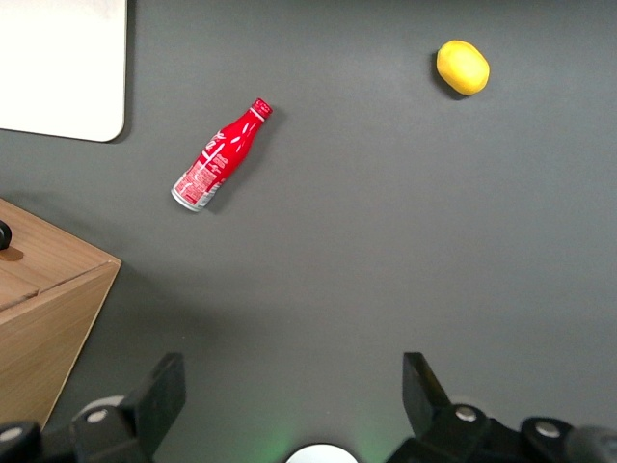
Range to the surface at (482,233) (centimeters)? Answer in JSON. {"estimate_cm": 58.7}
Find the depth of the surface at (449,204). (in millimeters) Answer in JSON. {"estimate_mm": 578}
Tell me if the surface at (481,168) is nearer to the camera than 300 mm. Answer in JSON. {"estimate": false}
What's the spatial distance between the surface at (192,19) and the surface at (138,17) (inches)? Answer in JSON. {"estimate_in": 3.0}
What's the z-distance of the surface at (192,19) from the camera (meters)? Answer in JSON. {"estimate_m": 0.528}
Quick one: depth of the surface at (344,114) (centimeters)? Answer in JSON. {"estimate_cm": 55.3}
